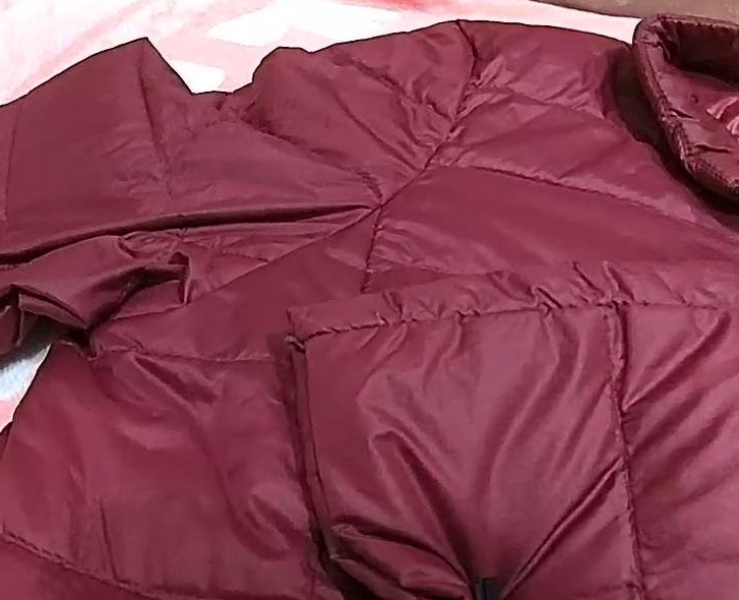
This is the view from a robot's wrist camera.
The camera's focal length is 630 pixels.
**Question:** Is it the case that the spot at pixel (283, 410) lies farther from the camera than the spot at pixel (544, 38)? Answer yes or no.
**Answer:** no

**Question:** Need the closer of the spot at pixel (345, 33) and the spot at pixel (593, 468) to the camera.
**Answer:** the spot at pixel (593, 468)

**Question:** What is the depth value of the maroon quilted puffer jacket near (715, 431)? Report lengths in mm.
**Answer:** 117 millimeters

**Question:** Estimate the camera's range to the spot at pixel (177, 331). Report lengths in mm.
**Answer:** 152 millimeters

